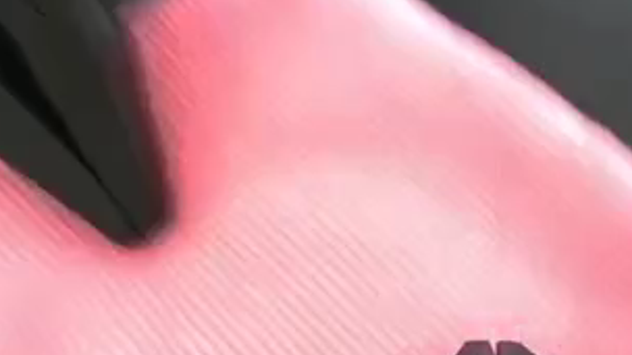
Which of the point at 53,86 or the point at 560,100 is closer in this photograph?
the point at 53,86

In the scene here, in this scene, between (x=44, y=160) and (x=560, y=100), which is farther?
(x=560, y=100)

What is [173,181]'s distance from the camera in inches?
5.54

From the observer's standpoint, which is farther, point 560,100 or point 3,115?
point 560,100

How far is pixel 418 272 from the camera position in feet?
0.417

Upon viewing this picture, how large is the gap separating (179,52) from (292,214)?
0.145 feet

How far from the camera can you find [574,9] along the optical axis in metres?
0.163

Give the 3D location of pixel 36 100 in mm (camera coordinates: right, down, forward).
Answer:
(-45, -12, 123)

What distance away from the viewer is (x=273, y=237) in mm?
134

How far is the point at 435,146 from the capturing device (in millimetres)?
136

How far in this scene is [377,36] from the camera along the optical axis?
0.148 meters

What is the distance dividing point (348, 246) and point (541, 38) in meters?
0.073

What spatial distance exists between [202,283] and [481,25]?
0.089 metres

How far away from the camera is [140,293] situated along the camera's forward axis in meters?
0.132

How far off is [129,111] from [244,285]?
0.038 meters

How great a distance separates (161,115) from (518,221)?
0.248 feet

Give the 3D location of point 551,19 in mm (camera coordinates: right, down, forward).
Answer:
(58, -39, 162)

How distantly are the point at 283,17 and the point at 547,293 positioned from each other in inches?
3.19

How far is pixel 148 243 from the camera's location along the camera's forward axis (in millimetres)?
136

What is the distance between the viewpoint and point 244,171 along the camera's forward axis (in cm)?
14.0

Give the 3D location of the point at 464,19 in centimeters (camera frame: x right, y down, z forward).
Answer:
(3.6, -3.8, 16.4)
